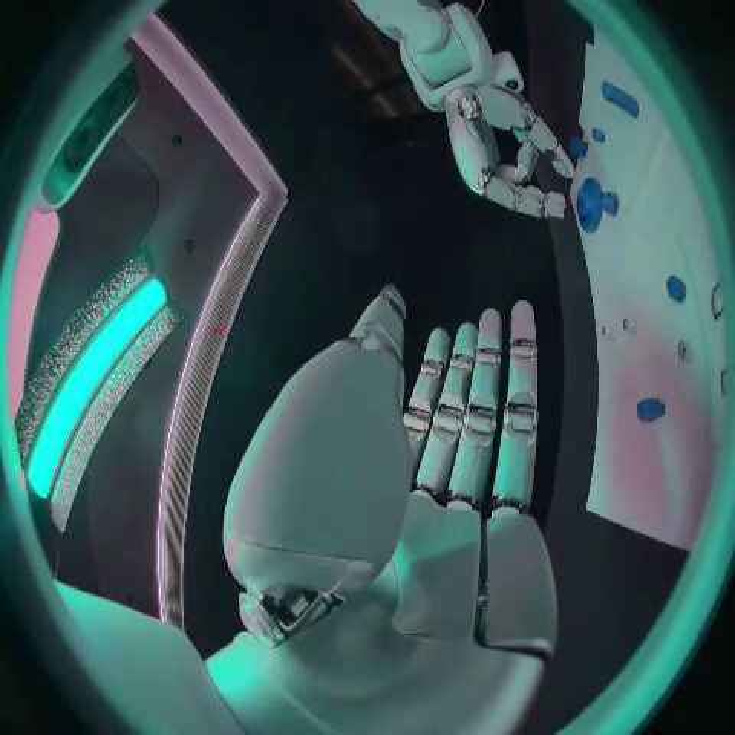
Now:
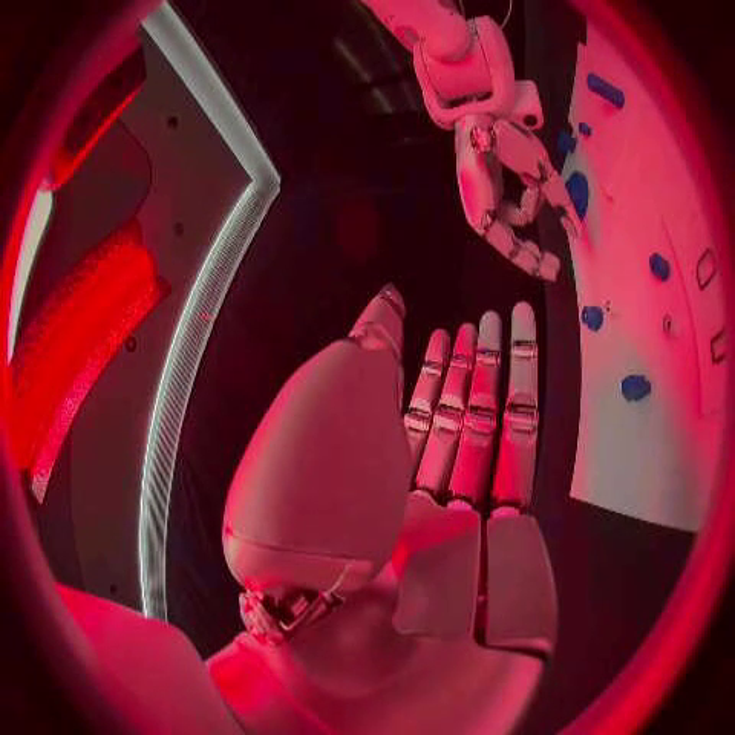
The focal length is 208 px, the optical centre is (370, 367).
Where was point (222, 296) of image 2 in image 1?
[235, 309]
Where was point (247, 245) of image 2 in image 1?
[257, 258]
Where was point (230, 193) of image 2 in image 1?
[238, 207]
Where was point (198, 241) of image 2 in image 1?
[209, 256]
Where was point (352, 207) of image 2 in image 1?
[361, 215]
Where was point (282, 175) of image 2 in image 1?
[289, 186]
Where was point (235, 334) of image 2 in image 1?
[249, 347]
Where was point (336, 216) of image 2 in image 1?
[345, 225]
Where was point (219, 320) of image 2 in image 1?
[232, 333]
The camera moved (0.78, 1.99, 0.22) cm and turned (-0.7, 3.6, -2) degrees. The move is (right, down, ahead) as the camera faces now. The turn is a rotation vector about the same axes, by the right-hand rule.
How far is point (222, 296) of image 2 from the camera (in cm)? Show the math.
Match in image 1: (235, 309)
Lens distortion: too large to triangulate
Depth by eye ≈ 120.3 cm
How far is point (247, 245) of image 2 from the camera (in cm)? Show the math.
Match in image 1: (257, 258)
Lens distortion: too large to triangulate
Depth by eye ≈ 125.8 cm
